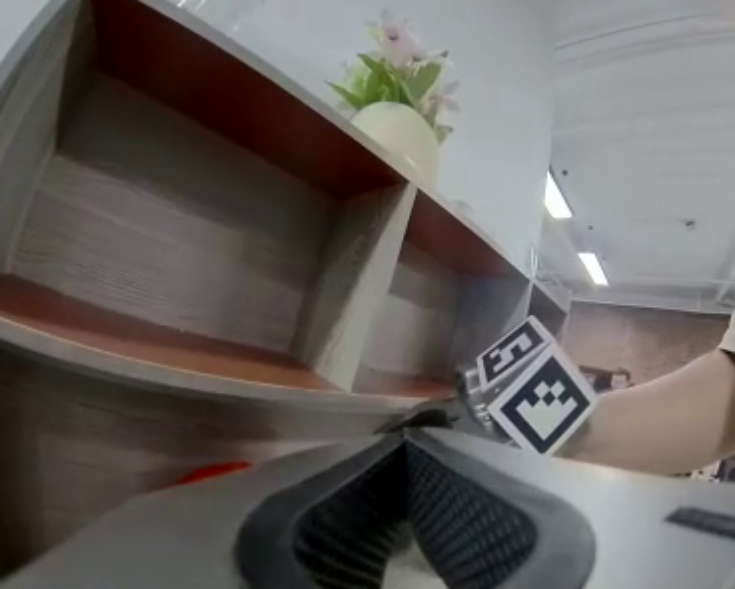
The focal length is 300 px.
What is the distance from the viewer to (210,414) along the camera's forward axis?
298 mm

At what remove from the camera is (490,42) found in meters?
0.568

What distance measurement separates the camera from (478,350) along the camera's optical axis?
49.7 cm

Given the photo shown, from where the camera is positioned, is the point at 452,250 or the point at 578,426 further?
the point at 452,250

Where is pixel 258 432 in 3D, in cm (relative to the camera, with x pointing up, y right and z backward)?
(-16.5, -13.1, -33.4)

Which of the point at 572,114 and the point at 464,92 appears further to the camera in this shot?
the point at 572,114

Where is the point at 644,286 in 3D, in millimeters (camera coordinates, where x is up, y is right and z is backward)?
(98, 4390, -3725)

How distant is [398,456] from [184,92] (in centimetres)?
30.9

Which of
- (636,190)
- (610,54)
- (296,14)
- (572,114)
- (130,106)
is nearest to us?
(130,106)

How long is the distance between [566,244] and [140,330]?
4.133m

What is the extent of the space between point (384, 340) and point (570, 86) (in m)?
2.054

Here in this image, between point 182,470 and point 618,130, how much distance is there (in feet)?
8.756

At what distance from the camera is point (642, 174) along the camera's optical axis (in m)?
1.804

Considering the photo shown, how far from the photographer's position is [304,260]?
35.1 cm

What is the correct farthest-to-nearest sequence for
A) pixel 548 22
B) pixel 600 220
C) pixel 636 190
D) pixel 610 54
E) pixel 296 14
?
pixel 600 220, pixel 636 190, pixel 610 54, pixel 548 22, pixel 296 14

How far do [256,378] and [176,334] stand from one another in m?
0.104

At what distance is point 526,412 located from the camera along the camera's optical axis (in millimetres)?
176

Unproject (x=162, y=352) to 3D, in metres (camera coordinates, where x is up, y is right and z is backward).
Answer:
(-0.040, -0.140, -0.185)

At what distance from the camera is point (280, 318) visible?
1.107 feet

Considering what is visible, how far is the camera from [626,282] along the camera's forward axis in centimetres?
385.6

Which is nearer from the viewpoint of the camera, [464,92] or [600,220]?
[464,92]

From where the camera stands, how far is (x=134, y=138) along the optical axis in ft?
0.742

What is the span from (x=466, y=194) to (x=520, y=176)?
27.3 centimetres
